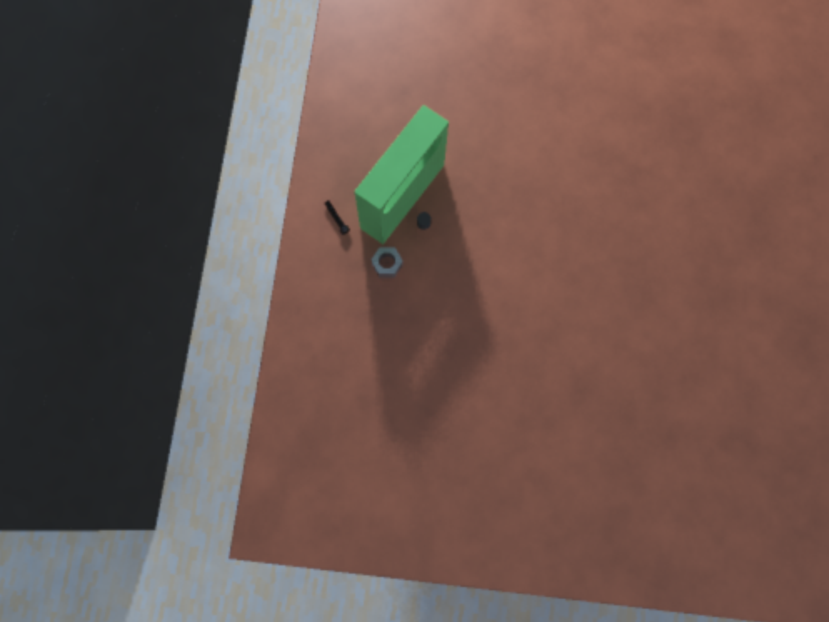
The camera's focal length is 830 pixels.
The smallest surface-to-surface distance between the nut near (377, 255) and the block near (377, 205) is 1.0 cm.
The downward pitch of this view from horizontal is 75 deg.
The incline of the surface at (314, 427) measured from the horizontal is 0 deg.
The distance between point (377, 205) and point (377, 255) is 9.9 cm.
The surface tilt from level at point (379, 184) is 0 deg.
